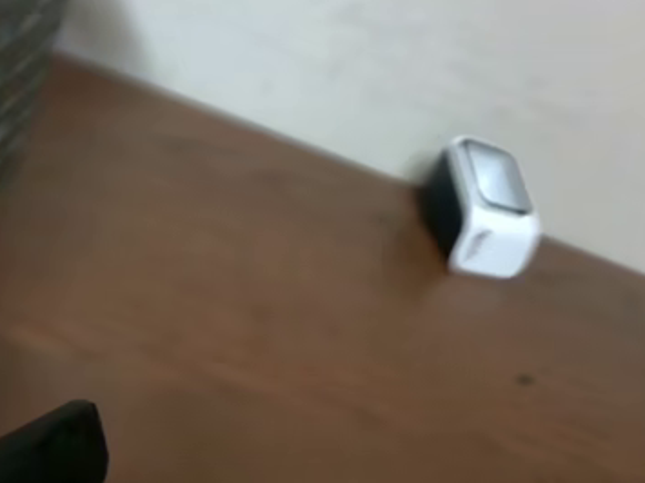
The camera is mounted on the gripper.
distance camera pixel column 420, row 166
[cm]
64.9 centimetres
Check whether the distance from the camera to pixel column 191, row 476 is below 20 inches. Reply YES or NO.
YES
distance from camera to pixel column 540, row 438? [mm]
405 millimetres
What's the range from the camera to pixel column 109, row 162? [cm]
46.1 centimetres
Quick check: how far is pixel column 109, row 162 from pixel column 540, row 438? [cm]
37.5 centimetres
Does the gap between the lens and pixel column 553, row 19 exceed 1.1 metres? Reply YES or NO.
NO
